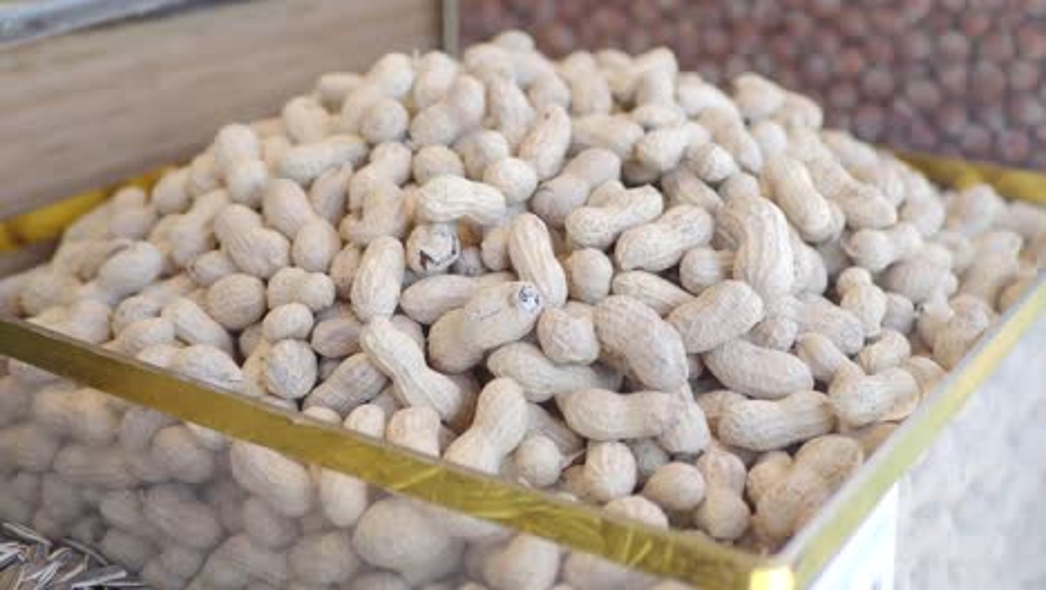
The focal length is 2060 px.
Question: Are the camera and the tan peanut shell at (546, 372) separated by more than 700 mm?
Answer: no

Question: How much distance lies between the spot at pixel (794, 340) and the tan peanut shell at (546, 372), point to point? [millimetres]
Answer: 82

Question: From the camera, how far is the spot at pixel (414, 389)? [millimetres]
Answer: 574

